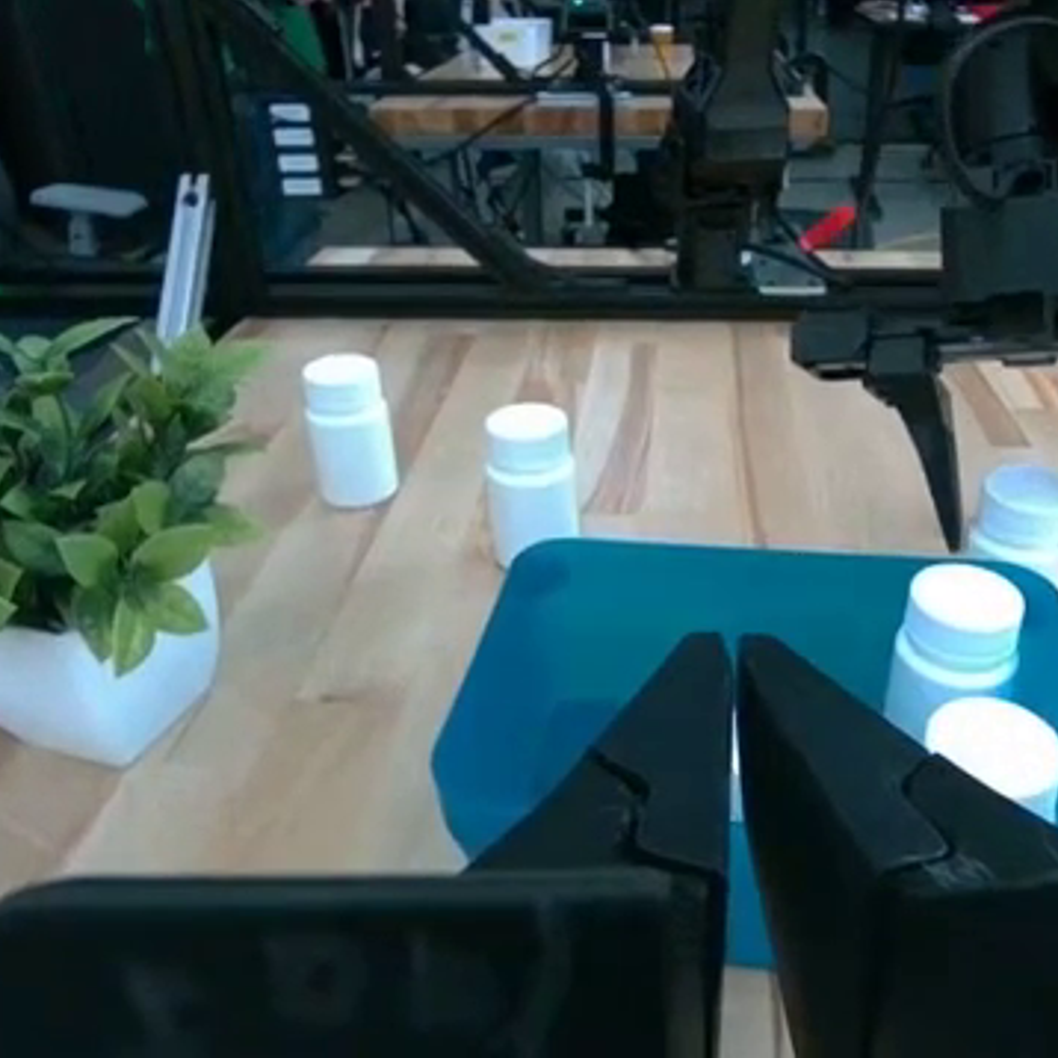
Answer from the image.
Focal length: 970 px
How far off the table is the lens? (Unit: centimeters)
25.7
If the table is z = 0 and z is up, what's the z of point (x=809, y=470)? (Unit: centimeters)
0.0
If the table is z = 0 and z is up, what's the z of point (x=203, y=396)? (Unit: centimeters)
12.2
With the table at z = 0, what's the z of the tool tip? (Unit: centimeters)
18.4
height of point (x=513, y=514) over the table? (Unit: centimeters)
3.1
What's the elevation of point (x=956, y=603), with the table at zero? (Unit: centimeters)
9.4
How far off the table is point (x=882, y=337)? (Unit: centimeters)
11.4
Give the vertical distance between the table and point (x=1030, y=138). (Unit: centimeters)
18.7
